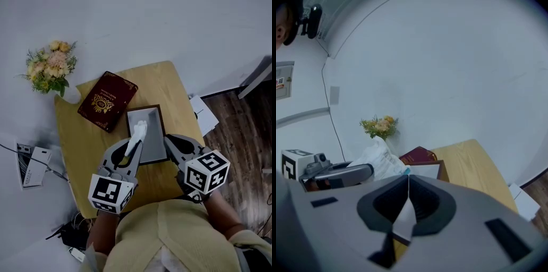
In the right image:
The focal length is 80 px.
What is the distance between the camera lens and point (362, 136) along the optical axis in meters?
0.640

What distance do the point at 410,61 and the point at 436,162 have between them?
0.496 m

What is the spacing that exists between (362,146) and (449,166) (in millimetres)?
730

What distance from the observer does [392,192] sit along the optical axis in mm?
67

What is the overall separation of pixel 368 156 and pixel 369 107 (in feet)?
1.670

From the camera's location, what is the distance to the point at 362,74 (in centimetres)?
45.8

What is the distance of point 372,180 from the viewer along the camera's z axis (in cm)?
13.0

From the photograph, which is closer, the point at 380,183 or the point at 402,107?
the point at 380,183

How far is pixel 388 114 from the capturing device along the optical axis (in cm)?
48.8

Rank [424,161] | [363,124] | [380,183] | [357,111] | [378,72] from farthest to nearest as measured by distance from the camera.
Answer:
[357,111] > [378,72] > [363,124] > [424,161] > [380,183]

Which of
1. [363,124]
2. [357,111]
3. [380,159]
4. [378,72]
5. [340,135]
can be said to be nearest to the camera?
[380,159]

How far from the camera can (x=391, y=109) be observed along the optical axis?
18.56 inches

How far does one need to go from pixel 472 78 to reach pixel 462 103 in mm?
131

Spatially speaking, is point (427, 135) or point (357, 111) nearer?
point (427, 135)

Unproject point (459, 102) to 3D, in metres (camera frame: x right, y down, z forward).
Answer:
(0.224, -0.156, 0.338)

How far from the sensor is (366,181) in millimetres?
124

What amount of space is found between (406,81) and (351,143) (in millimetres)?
830

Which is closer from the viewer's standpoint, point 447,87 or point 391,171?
point 391,171

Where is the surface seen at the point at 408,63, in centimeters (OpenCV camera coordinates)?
(-1.5, -39.3, 34.6)

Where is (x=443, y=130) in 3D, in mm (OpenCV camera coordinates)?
(169, -26, 408)

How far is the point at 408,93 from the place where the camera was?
40.6 centimetres

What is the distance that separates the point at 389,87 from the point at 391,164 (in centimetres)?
45.6

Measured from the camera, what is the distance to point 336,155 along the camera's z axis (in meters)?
0.720
